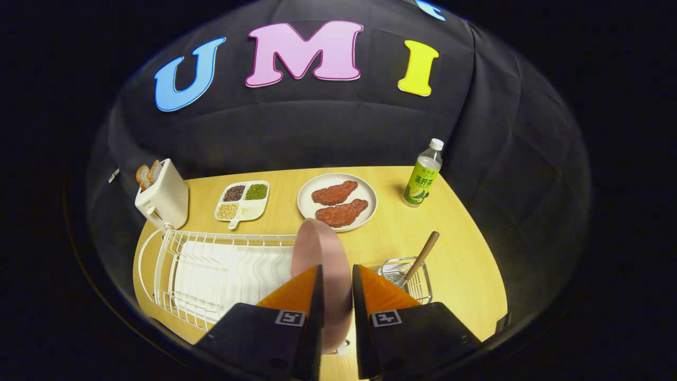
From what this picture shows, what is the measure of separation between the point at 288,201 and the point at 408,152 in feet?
1.777

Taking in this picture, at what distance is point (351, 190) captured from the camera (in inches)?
17.24

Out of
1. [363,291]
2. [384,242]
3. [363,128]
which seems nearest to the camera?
[363,291]

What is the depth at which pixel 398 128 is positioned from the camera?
1.925 feet

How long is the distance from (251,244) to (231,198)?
7.15 inches

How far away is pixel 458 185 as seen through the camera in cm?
75.3

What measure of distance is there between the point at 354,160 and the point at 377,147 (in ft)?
0.347

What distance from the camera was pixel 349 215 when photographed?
1.232ft

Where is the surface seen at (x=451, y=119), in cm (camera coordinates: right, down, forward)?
(49.7, -41.1, 60.1)

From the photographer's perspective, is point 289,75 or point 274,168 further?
point 274,168

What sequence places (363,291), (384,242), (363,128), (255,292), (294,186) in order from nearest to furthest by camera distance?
(363,291) → (255,292) → (384,242) → (294,186) → (363,128)

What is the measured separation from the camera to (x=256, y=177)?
0.506m

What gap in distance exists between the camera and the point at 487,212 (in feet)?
2.043

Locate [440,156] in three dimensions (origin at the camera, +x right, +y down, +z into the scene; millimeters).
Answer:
(212, -103, 326)

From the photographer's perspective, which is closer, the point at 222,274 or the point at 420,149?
the point at 222,274

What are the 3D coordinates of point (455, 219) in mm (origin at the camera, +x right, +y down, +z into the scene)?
(301, 67, 392)

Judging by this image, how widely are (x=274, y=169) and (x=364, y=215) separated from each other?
401 mm

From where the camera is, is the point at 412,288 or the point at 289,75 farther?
the point at 289,75

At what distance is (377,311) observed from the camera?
0.239 ft

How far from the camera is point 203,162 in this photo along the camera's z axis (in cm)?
48.7

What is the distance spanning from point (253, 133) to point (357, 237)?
0.482 m

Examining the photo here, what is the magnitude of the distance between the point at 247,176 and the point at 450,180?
0.932 metres

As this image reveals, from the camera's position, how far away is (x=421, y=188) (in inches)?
14.67
